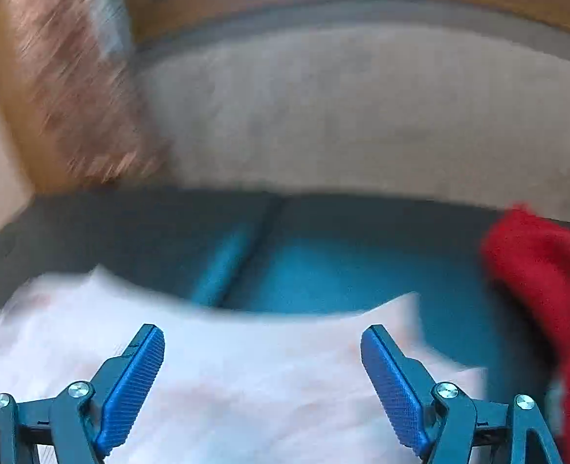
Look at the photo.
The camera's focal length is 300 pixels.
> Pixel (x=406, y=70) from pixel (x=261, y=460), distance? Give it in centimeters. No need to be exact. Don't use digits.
Sixty-three centimetres
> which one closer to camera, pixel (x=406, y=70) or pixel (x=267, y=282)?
Pixel (x=267, y=282)
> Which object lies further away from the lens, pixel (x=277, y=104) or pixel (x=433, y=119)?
Pixel (x=277, y=104)
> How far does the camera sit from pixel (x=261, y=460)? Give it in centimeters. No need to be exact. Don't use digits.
Sixteen centimetres
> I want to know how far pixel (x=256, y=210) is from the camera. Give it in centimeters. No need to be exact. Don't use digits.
Forty-one centimetres
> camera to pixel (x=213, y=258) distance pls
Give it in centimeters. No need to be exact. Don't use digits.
Thirty-four centimetres
